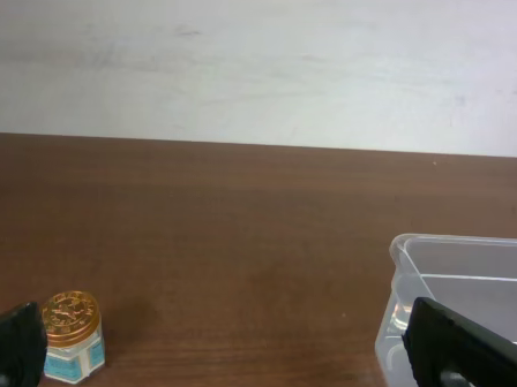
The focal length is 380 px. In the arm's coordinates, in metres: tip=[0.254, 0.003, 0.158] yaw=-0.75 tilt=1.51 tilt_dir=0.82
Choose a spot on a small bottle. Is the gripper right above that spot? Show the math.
Small bottle: at (70, 312)
Where the gripper would land: below the picture
Error right in the picture ~ -0.093 m
Error up in the picture ~ 0.103 m
Picture right, in the arm's axes = (cos(yaw), sin(yaw)) = (cos(-0.75), sin(-0.75)) = (0.732, -0.682)
Picture up, in the arm's axes = (-sin(yaw), cos(yaw)) = (0.682, 0.732)
Move = error right * picture right + error up * picture up = -0.093 * (0.732, -0.682) + 0.103 * (0.682, 0.732) = (0.002, 0.139) m
Target = tip + move = (0.254, 0.003) + (0.002, 0.139) = (0.256, 0.142) m
Length of the move = sqrt(0.002**2 + 0.139**2) = 0.139 m
Lined up (within 0.02 m)? 0.139 >= 0.02, so no
